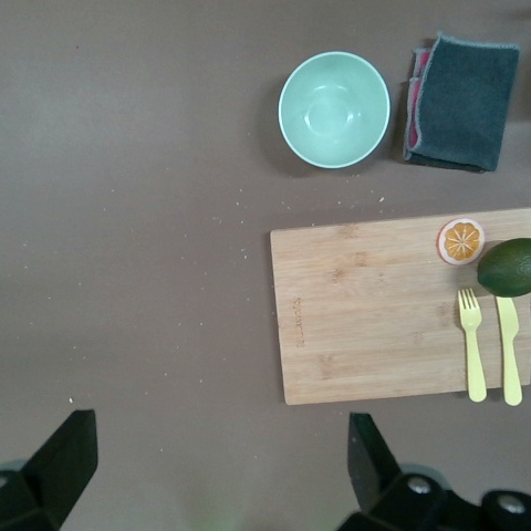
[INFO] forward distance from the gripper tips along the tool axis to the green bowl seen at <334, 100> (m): 0.354
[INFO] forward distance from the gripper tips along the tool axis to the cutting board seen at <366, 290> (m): 0.376
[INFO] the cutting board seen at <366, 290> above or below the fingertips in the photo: above
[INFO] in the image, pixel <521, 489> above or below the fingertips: below
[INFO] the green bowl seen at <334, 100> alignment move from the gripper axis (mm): right by 106, up by 213
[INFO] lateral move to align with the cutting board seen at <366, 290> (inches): right by 6.1
